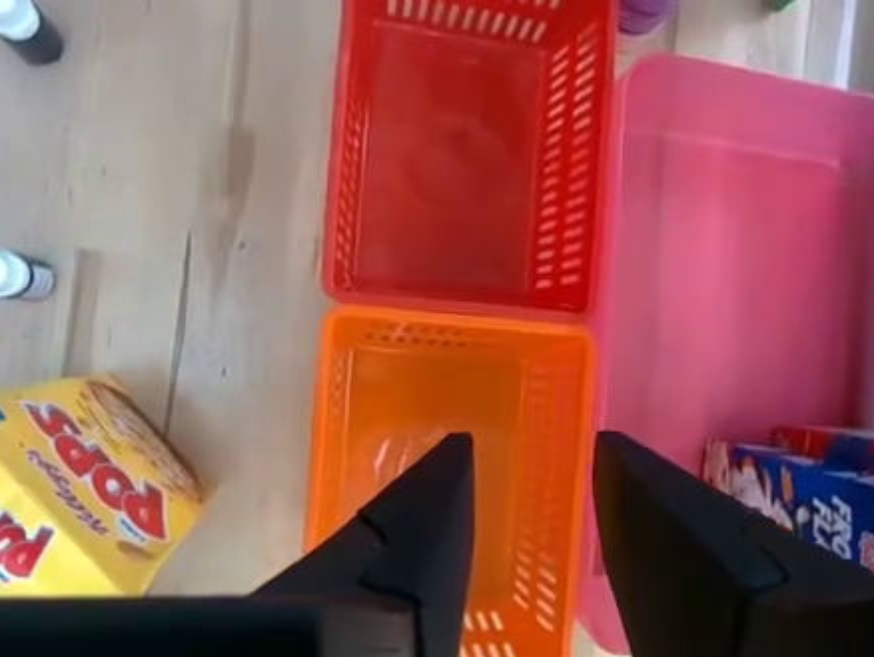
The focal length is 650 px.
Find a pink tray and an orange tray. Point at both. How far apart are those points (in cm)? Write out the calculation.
Pink tray: at (789, 300), depth ≈ 36.3 cm
Orange tray: at (511, 460), depth ≈ 32.5 cm
Offset in the image plane ≈ 17.8 cm
Depth offset = 36.3 − 32.5 = 3.8 cm
Straight-line distance = √(offset in the image plane² + depth offset²) = √(17.8² + 3.8²) = 18.2 cm
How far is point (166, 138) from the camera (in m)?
0.287
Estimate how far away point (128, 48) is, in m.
0.282
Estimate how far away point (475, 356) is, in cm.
31.9
